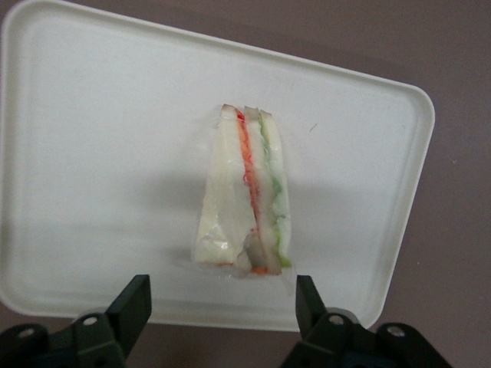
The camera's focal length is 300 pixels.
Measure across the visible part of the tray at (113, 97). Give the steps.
Real size ≈ 27.3 cm
Edge pixels: (202, 325), (220, 40)
Apparent size = √((220 - 202)² + (325 - 40)²) = 286 px
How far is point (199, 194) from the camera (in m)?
0.279
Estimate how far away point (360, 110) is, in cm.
28.7
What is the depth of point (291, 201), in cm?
29.4
